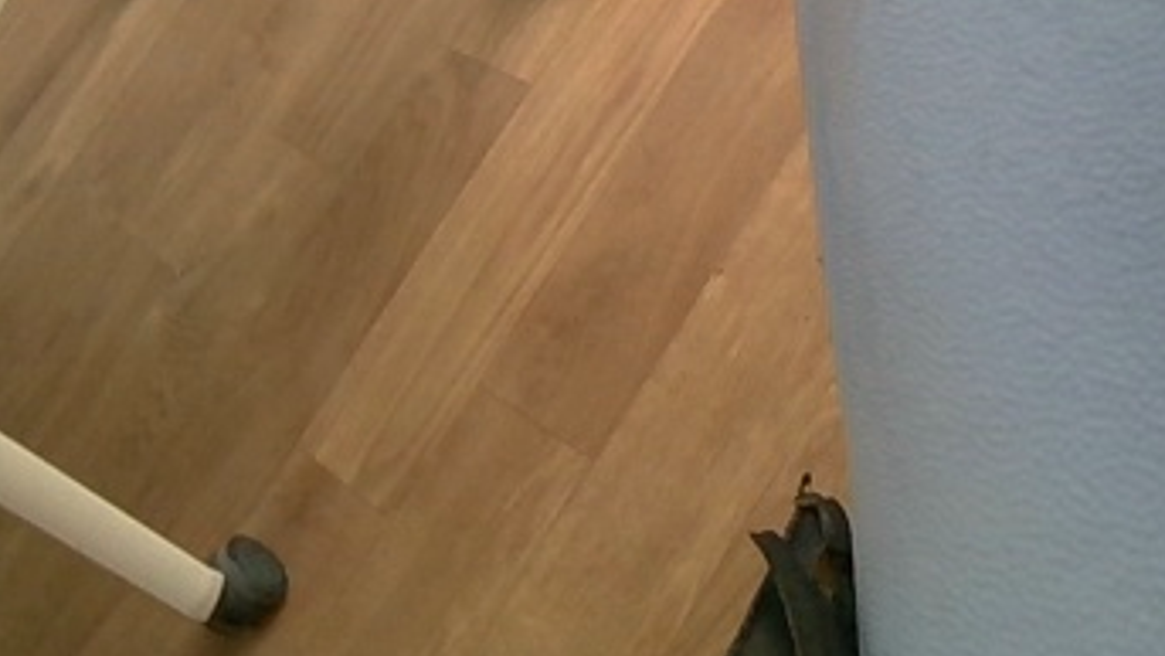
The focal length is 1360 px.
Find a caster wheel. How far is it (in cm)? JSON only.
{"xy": [256, 582], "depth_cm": 77.0}
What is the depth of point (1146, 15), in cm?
6.4
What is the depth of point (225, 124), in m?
0.999
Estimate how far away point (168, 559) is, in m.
0.733
